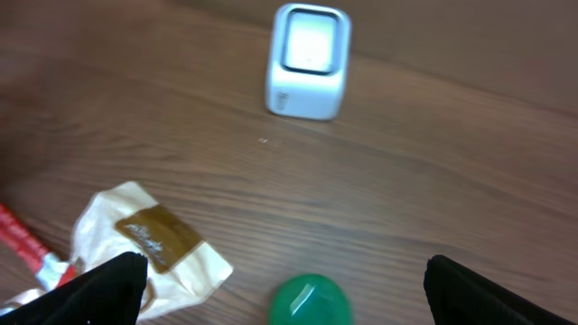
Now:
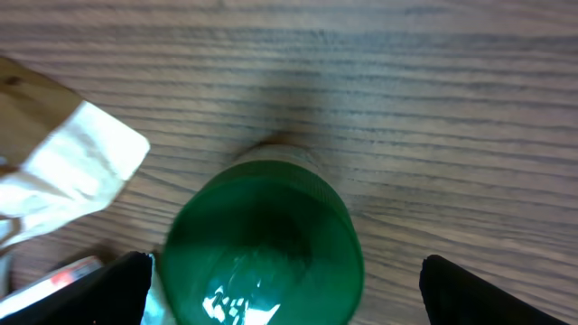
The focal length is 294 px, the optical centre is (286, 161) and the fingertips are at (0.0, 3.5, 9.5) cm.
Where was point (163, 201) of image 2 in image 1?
[229, 306]
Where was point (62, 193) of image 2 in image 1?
[186, 288]
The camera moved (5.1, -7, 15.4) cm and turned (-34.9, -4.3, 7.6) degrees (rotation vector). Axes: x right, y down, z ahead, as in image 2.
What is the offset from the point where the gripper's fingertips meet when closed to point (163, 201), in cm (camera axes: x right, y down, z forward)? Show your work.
Match in image 1: (229, 306)
Lens distortion: small
Corrected for the turn = (229, 306) rotated by (34.9, 4.3, -7.6) degrees = (263, 120)
Disparity in x = 263 - 163 = 100 px
Pixels from centre = 263 - 286 = -23 px
Depth = (focal length * move right - pixels from centre * move ahead) / disparity = (294 * 5.1 - (-23) * 15.4) / 100 = (1499.4 - (-354.2)) / 100 = 1853.6 / 100 = 18.5 cm
Right of the camera = (x - centre x) * depth / focal length = (163 - 286) * 18.5 / 294 = -7.7 cm
Down from the camera = (y - centre y) * depth / focal length = (201 - 161) * 18.5 / 294 = 2.5 cm
Offset = (right, down, depth) - fingertips = (-7.7, 2.5, 18.5) - (0.0, 3.5, 9.5) = (-7.7, -1.0, 9.0) cm
If I closed now, would that point be between the fingertips? no
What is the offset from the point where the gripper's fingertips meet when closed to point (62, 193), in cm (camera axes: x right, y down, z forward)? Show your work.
Match in image 1: (186, 288)
Lens distortion: small
Corrected for the turn = (186, 288) rotated by (34.9, 4.3, -7.6) degrees = (221, 110)
Disparity in x = 221 - 62 = 159 px
Pixels from centre = 221 - 286 = -65 px
Depth = (focal length * move right - pixels from centre * move ahead) / disparity = (294 * 5.1 - (-65) * 15.4) / 159 = (1499.4 - (-1001)) / 159 = 2500.4 / 159 = 15.7 cm
Right of the camera ~ -12.1 cm
Down from the camera ~ 1.8 cm
Offset = (right, down, depth) - fingertips = (-12.1, 1.8, 15.7) - (0.0, 3.5, 9.5) = (-12.1, -1.7, 6.2) cm
If I closed now, would that point be between the fingertips? no
